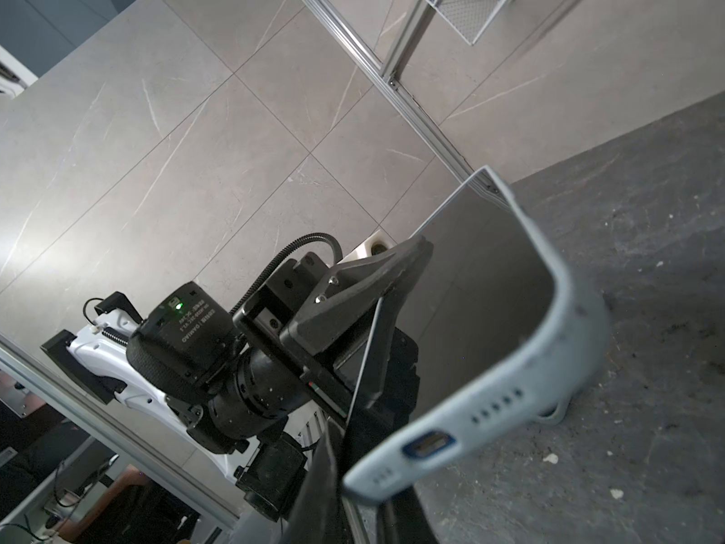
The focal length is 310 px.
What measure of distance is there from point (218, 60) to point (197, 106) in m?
0.122

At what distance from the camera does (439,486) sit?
338 mm

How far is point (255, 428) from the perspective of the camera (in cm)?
22.3

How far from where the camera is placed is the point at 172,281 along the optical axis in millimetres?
693

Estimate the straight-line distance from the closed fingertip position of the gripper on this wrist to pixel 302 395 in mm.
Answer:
110

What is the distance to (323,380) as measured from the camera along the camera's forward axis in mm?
169

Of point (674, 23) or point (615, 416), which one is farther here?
point (674, 23)

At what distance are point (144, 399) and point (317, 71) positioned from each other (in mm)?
784

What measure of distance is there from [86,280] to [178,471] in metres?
0.437

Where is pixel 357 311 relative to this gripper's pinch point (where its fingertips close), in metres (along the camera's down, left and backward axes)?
(-0.031, 0.001, -0.065)

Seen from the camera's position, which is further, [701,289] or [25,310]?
[25,310]

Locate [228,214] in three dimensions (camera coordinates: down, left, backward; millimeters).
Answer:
(-130, 324, -730)

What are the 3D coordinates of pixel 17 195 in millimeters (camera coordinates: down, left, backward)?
(-150, 720, -626)

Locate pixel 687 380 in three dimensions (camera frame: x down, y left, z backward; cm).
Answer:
(7.7, -24.6, -23.3)

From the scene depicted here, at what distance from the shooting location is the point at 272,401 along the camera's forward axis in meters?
0.200

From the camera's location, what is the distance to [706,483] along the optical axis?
0.192 m

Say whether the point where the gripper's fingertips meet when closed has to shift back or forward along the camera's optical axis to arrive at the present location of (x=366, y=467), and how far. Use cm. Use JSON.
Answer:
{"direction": "back", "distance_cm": 2.5}

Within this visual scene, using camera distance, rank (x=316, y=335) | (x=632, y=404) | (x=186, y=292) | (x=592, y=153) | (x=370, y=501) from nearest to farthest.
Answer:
(x=370, y=501) < (x=316, y=335) < (x=186, y=292) < (x=632, y=404) < (x=592, y=153)

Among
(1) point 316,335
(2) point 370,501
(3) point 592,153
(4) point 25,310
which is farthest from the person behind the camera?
(4) point 25,310

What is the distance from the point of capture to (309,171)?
78.5cm

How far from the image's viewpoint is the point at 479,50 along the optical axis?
2.046ft

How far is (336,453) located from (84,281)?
2.695 feet

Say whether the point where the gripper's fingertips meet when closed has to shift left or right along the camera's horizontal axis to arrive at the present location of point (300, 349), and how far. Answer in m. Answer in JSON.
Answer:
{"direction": "left", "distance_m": 0.032}

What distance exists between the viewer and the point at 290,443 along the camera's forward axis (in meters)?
0.447

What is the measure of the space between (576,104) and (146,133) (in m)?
0.901

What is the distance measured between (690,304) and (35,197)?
105.5cm

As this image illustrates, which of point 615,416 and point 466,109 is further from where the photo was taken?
point 466,109
